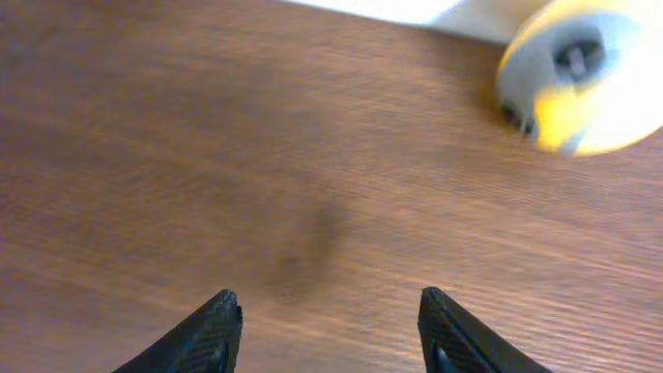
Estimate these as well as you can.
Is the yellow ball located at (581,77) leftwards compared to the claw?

No.

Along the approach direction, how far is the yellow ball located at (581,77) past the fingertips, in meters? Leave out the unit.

0.055

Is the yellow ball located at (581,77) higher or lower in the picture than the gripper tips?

Higher.

